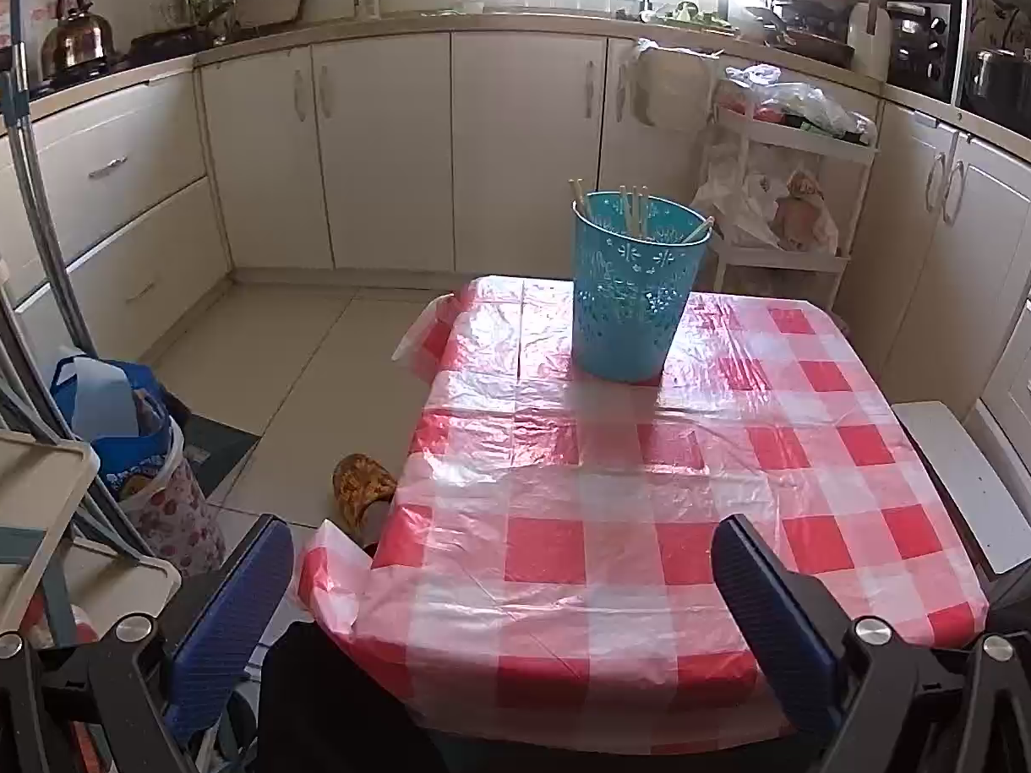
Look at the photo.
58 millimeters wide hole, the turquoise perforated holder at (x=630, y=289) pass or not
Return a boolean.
False

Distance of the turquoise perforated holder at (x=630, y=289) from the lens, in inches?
Its depth is about 17.1 inches.

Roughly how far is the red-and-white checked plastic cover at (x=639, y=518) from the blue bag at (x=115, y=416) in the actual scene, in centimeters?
They're about 68.3 centimeters apart.

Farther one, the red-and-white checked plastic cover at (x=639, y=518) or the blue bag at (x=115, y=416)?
The blue bag is the farther one.

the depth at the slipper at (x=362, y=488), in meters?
Around 0.827 meters.

